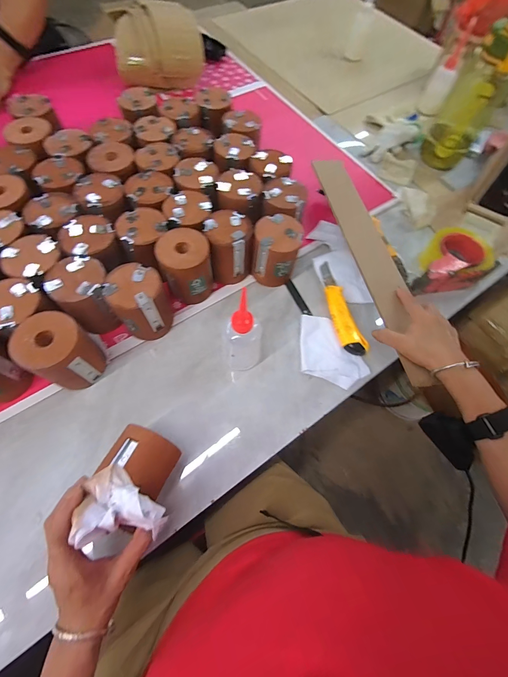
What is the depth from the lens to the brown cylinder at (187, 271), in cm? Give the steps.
Edges: (186, 228), (186, 304)
Actual size across the line of sight: about 12.6 cm
Size in the image = 304 - 228 = 76 px
Focal length: about 300 px
Depth = focal length * actual size / size in the image = 300 * 12.6 / 76 = 49.7 cm
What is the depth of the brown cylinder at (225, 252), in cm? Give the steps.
Edges: (219, 210), (237, 283)
Actual size across the line of sight: about 13.0 cm
Size in the image = sqrt((237 - 219)^2 + (283 - 210)^2) = 75 px
Depth = focal length * actual size / size in the image = 300 * 13.0 / 75 = 52.0 cm
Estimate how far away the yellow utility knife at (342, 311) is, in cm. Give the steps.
Edges: (320, 265), (364, 355)
Actual size across the line of sight: about 17.9 cm
Size in the image = sqrt((364 - 320)^2 + (355 - 265)^2) = 100 px
Depth = focal length * actual size / size in the image = 300 * 17.9 / 100 = 53.7 cm
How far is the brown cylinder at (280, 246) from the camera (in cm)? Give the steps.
Edges: (277, 214), (277, 287)
Actual size across the line of sight: about 12.6 cm
Size in the image = 287 - 214 = 73 px
Depth = focal length * actual size / size in the image = 300 * 12.6 / 73 = 51.8 cm
